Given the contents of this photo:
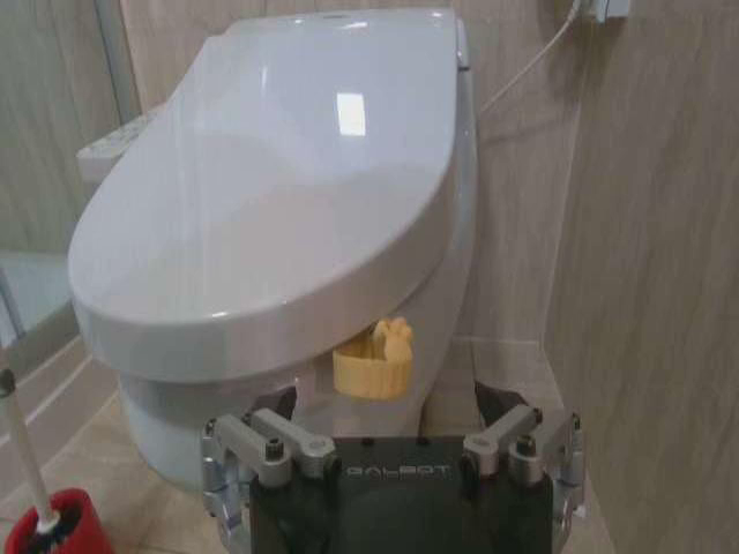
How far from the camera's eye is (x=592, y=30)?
28.25 inches

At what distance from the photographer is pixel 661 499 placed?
45.8 centimetres

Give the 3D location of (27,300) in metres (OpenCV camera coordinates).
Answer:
(-0.719, 0.033, 0.763)

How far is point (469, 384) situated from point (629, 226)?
15.09 inches

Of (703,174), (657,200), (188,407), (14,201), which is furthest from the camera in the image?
(14,201)

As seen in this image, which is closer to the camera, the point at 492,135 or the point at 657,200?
the point at 657,200

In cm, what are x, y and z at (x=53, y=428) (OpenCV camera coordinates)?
(-61.3, 21.4, 70.3)

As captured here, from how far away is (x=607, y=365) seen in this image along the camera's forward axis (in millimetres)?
603

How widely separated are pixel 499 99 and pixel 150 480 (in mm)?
836

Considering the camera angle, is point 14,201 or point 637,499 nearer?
point 637,499

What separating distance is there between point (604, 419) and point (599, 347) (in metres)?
0.090

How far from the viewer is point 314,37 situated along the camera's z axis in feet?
1.654

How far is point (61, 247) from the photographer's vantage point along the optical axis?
0.849 m

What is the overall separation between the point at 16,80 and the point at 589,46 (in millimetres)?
1118

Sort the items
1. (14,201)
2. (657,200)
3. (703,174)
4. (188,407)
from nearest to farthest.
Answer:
(188,407), (703,174), (657,200), (14,201)

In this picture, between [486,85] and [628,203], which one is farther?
[486,85]

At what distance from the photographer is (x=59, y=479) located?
622 mm

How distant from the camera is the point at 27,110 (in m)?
0.760

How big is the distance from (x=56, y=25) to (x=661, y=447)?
4.015ft

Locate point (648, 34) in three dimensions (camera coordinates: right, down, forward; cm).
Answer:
(41.0, -27.6, 55.6)

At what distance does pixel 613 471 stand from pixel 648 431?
0.323 ft

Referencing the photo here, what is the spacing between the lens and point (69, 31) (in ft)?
2.639

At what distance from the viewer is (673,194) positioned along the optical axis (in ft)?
1.567
